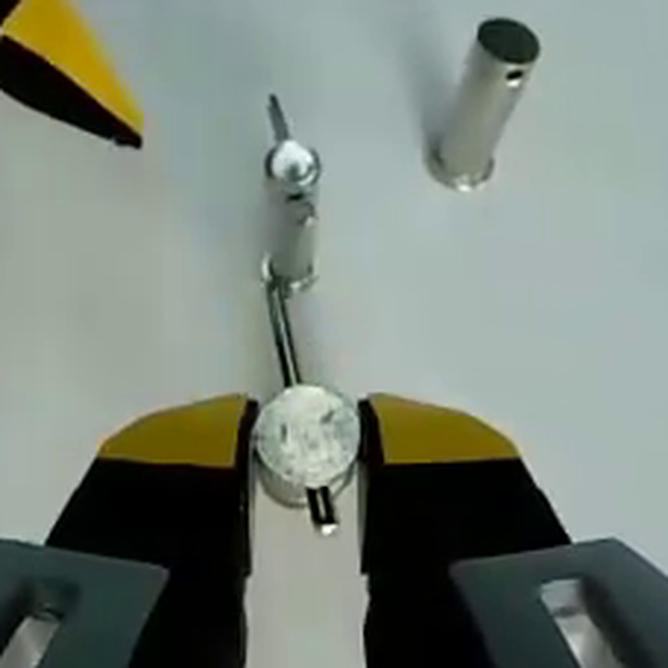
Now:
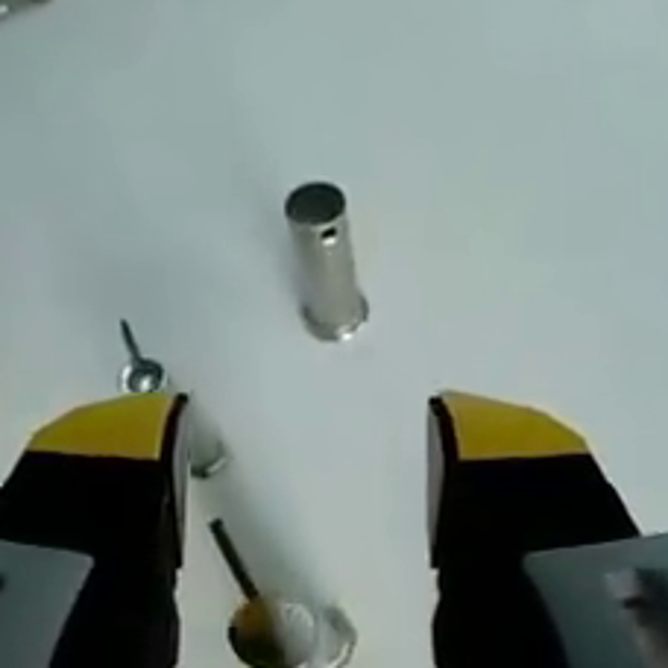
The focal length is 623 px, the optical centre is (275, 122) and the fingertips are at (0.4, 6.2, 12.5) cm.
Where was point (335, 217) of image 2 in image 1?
[527, 61]
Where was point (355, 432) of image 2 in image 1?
[453, 288]
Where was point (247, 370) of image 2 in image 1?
[361, 188]
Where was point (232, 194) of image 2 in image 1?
[378, 10]
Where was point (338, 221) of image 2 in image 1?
[527, 66]
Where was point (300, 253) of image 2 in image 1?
[469, 87]
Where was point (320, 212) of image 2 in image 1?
[514, 50]
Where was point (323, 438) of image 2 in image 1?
[420, 284]
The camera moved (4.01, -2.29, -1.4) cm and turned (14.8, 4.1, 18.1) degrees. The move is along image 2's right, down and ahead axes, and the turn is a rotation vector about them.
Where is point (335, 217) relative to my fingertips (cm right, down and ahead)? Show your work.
In image 1: (527, 61)
Lens distortion: too large to triangulate
Depth ≈ 18.5 cm
Right of the camera = (x - centre x) * depth / focal length = (335 - 275) * 18.5 / 623 = 1.8 cm
Down from the camera = (y - centre y) * depth / focal length = (217 - 122) * 18.5 / 623 = 2.8 cm
Offset = (right, down, depth) - fingertips = (1.8, 2.8, 18.5) - (0.4, 6.2, 12.5) = (1.4, -3.4, 6.0) cm
Between the fingers? no
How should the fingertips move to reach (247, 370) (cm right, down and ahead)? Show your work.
In image 1: (361, 188)
Lens distortion: large, but it has little effect on this depth
Without the rotation = (361, 188) rotated by (-14.8, -4.1, -18.1) degrees = (363, 330)
Parallax in x = 363 - 247 = 116 px
Pixels from centre = 363 - 275 = 88 px
Depth = (focal length * move right - pixels from centre * move ahead) / parallax = (623 * 4.01 - 88 * (-1.4)) / 116 = (2498.23 - (-123.2)) / 116 = 2621.43 / 116 = 22.6 cm
Right of the camera ≈ -1.1 cm
Down from the camera ≈ 9.5 cm
Offset = (right, down, depth) - fingertips = (-1.1, 9.5, 22.6) - (0.4, 6.2, 12.5) = (-1.5, 3.3, 10.1) cm
Between the fingers? no
